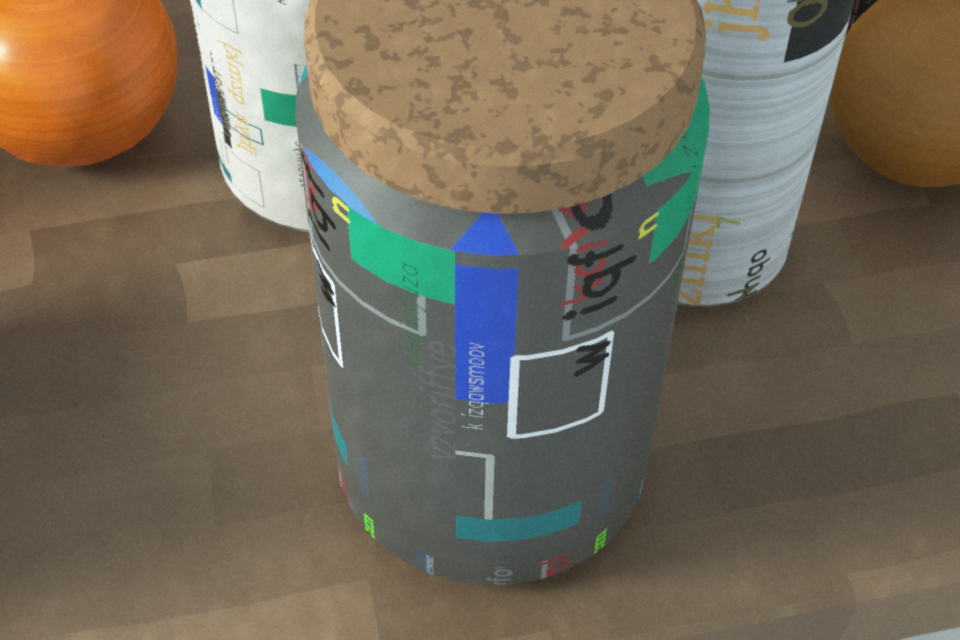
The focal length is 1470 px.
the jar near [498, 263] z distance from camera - 0.25 m.
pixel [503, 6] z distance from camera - 0.26 m.
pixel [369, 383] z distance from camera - 0.29 m.
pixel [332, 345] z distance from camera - 0.30 m.
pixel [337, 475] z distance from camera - 0.36 m.
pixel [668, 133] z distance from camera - 0.25 m.
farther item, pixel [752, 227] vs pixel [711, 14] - Pixel [752, 227].
